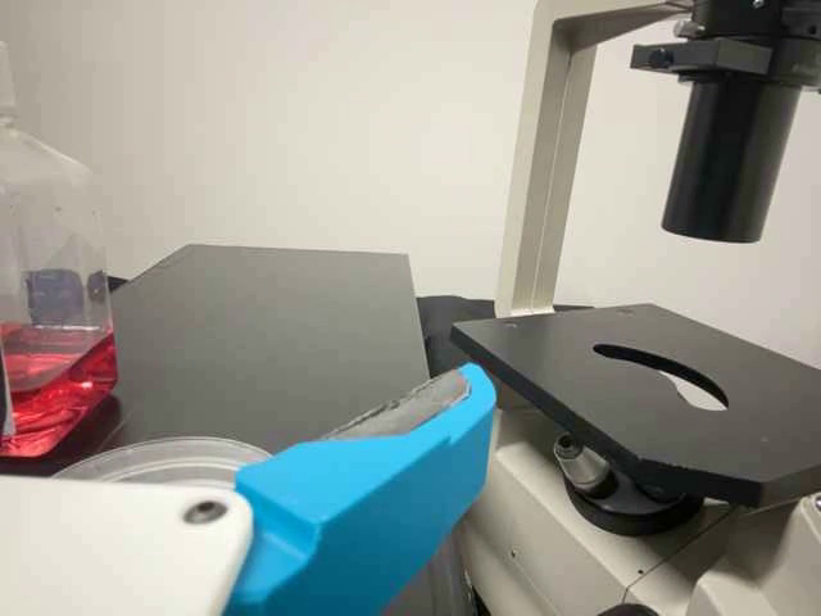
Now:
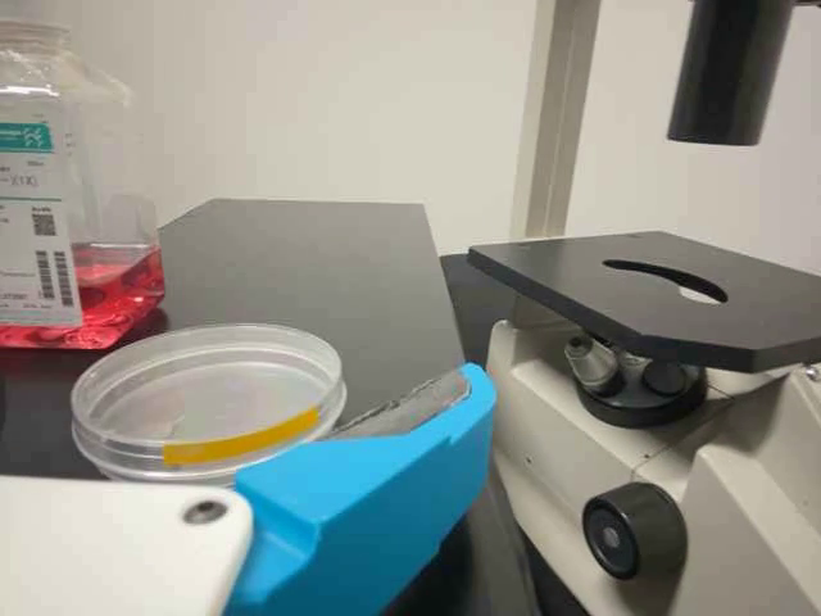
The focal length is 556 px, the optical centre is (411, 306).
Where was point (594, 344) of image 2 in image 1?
[586, 448]
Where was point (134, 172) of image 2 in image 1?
[85, 255]
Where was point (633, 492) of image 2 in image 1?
[624, 612]
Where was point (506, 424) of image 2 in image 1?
[489, 507]
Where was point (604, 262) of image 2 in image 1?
[594, 347]
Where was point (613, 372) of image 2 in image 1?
[605, 475]
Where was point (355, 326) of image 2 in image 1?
[327, 422]
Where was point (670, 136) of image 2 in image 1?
[665, 227]
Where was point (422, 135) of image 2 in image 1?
[409, 175]
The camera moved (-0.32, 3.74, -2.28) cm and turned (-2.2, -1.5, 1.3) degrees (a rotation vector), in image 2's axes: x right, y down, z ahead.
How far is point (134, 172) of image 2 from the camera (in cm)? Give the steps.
Same point in image 1: (85, 255)
Lens distortion: small
With the camera's turn undone = (85, 255) rotated by (2.2, 1.5, -1.3) degrees = (102, 241)
Parallax in y = 241 - 172 = 69 px
Pixels from centre = 241 - 306 = -65 px
Depth = (focal length * move down - pixels from centre * move ahead) / parallax = (556 * 3.74 - (-65) * (-2.28)) / 69 = (2079.44 - 148.2) / 69 = 1931.24 / 69 = 28.0 cm
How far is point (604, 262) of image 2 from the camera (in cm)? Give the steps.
Same point in image 1: (594, 347)
Lens distortion: small
With the camera's turn undone = (594, 347) rotated by (2.2, 1.5, -1.3) degrees = (611, 322)
Parallax in y = 322 - 262 = 60 px
Pixels from centre = 322 - 306 = 16 px
Depth = (focal length * move down - pixels from centre * move ahead) / parallax = (556 * 3.74 - 16 * (-2.28)) / 60 = (2079.44 - (-36.48)) / 60 = 2115.92 / 60 = 35.3 cm
